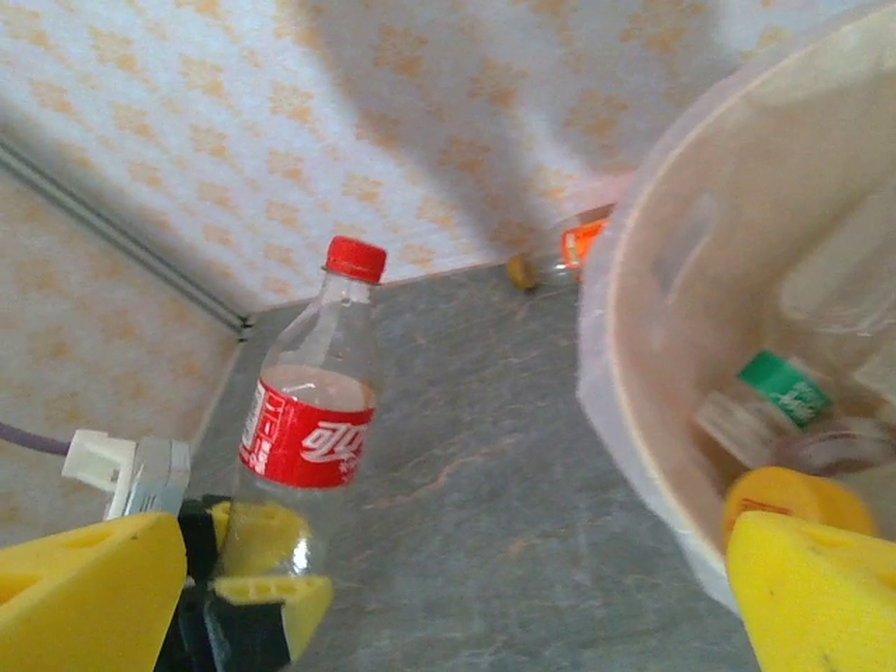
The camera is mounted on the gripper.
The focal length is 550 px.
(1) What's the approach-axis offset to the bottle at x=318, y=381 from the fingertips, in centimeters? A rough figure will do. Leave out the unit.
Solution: 17
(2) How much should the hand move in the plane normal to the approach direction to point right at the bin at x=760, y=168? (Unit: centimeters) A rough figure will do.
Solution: right by 14, up by 3
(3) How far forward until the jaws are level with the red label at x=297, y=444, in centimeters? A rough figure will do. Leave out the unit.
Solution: 15
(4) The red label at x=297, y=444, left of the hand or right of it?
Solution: left
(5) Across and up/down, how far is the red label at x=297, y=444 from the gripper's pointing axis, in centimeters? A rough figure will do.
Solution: left by 8, down by 10
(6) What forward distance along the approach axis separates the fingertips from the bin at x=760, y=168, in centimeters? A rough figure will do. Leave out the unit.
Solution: 19
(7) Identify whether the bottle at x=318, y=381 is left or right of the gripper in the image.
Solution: left
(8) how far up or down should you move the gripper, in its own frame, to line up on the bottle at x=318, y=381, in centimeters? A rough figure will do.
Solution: down by 7
